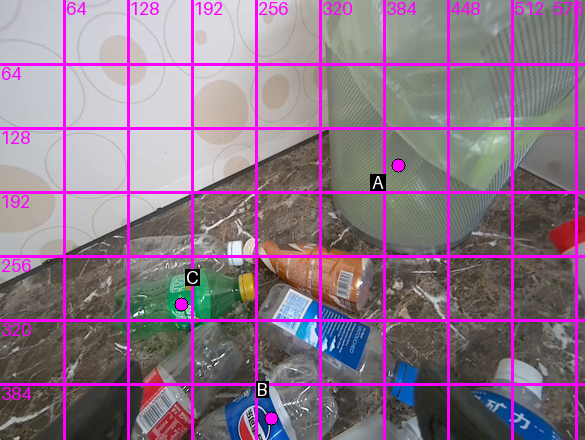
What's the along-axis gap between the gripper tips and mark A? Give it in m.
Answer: 0.22 m
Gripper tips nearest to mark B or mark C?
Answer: Mark B
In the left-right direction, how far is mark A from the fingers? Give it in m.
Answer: 0.13 m to the right
